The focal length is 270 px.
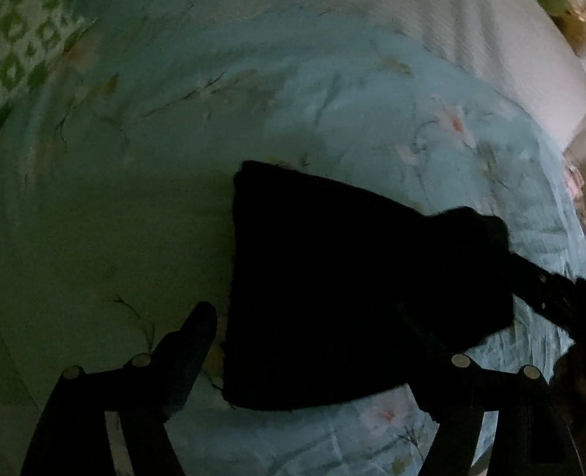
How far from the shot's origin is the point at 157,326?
0.166 m

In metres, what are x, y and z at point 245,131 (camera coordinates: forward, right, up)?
(0.233, -0.044, 0.097)

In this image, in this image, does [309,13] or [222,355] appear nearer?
[222,355]

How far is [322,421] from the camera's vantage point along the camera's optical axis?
0.560 ft

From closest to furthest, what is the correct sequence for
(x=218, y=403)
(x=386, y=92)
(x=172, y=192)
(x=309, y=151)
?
(x=218, y=403) → (x=172, y=192) → (x=309, y=151) → (x=386, y=92)

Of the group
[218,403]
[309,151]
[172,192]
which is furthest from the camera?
[309,151]

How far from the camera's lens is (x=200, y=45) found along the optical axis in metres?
0.241

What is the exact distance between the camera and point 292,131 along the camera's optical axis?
0.249 meters

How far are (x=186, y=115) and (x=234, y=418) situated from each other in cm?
25.3

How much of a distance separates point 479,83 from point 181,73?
21.48 inches

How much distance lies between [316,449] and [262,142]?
0.263 metres

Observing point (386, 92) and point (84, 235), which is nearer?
point (84, 235)

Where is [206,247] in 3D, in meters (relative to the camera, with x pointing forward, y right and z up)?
(0.194, -0.064, -0.007)

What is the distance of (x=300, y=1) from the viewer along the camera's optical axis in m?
0.277

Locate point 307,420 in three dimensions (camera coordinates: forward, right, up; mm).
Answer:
(169, 10, -135)

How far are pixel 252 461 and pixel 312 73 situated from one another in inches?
14.98

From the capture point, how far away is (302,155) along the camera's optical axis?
0.244 meters

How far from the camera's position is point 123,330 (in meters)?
0.156

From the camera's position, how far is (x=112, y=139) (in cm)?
19.1

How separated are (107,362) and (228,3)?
0.416 meters

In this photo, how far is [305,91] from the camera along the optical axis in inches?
10.52

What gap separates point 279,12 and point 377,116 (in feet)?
0.649

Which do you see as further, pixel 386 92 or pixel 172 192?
pixel 386 92
